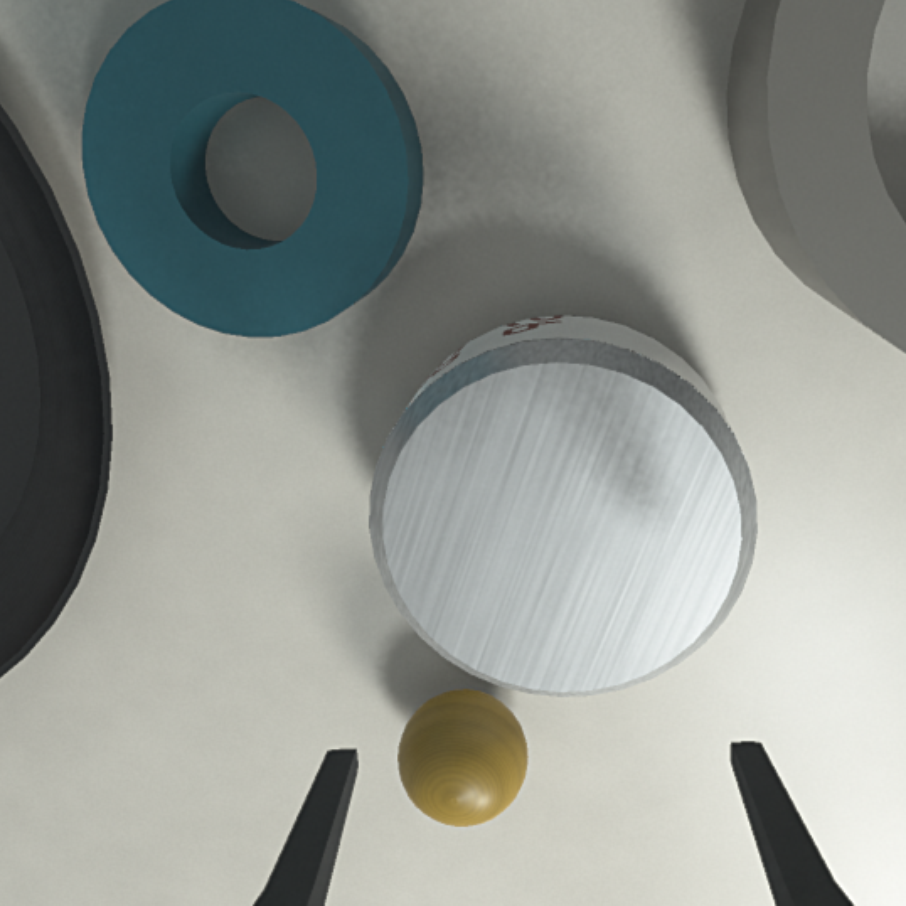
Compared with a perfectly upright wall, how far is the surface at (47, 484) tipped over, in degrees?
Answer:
60
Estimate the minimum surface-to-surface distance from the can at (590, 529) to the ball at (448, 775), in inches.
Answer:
0.6
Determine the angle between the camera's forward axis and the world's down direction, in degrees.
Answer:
21
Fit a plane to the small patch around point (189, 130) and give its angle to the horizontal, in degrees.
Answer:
90
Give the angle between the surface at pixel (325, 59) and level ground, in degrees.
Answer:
0
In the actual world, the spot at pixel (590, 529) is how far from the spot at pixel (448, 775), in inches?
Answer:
2.9
